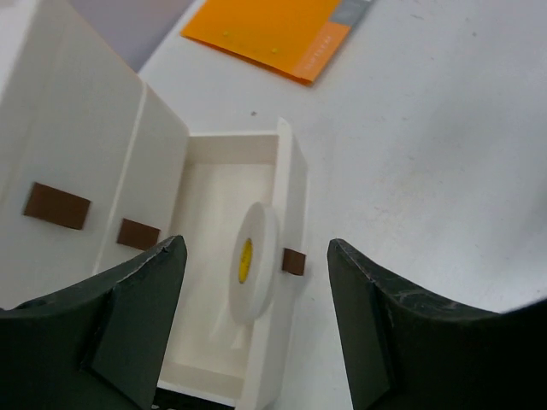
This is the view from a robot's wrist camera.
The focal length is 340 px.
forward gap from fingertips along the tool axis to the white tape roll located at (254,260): 0.065 m.
